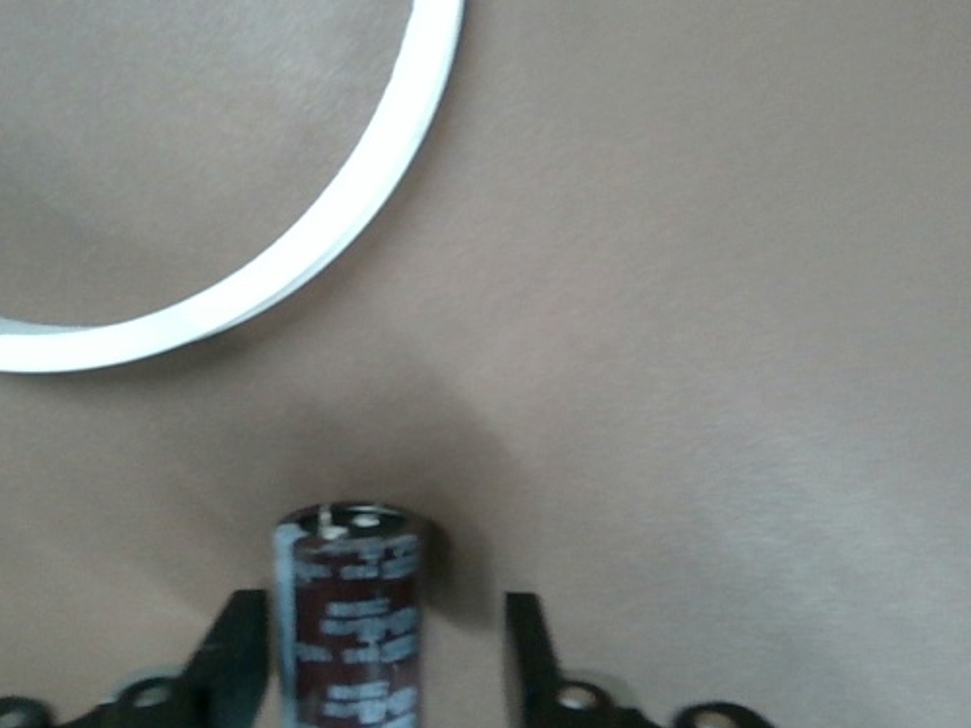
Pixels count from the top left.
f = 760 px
Input: which way in the cam pic up or down so the jaws face the dark brown capacitor
Output: Up
Input: In which direction and by how much should the end effector translate sideways to align with the dark brown capacitor? Answer in cm.
Output: Left: 0.4cm
